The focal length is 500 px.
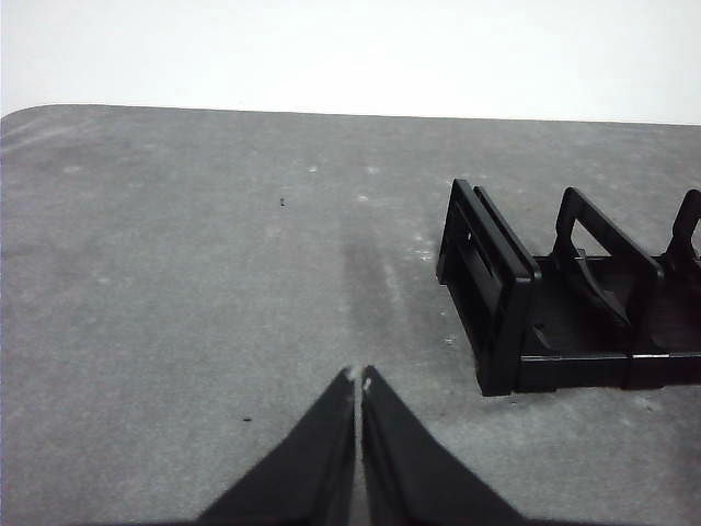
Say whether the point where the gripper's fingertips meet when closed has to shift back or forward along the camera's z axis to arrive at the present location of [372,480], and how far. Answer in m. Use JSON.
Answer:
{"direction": "back", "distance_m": 0.020}

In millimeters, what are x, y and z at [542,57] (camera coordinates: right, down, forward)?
(249, -279, 677)

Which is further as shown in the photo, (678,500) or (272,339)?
(272,339)

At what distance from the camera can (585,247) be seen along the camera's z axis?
42.4cm

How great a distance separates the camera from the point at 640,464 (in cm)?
24.4

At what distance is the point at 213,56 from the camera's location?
651mm

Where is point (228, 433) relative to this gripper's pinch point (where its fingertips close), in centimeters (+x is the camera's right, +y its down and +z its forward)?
(-6.6, 5.4, 12.4)

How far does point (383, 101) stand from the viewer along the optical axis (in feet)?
2.28

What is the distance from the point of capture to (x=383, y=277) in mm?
368

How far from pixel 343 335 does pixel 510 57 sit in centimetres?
53.2

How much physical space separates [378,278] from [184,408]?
16.3 cm

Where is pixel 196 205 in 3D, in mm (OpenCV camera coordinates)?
(-147, -53, 450)

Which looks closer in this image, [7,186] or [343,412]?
[343,412]

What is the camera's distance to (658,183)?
1.812 ft

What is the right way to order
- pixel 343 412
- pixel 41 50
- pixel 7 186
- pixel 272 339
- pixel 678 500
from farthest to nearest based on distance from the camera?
1. pixel 41 50
2. pixel 7 186
3. pixel 272 339
4. pixel 678 500
5. pixel 343 412

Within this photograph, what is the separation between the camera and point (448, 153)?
0.60 meters

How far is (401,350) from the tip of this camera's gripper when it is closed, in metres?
0.18

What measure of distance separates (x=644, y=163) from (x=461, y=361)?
1.472 ft

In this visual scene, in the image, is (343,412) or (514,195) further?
(514,195)

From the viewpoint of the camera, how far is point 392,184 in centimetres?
51.5

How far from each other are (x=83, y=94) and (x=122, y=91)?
0.169 feet

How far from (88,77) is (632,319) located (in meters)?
0.69

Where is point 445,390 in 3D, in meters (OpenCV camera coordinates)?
(0.048, 0.071, 0.278)

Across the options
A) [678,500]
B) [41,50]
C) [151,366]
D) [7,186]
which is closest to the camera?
[678,500]

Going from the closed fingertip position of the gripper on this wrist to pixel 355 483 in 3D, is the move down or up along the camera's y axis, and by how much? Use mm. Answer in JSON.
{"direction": "down", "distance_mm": 70}

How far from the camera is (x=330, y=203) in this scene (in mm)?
470

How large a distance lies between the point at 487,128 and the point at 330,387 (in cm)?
64.0
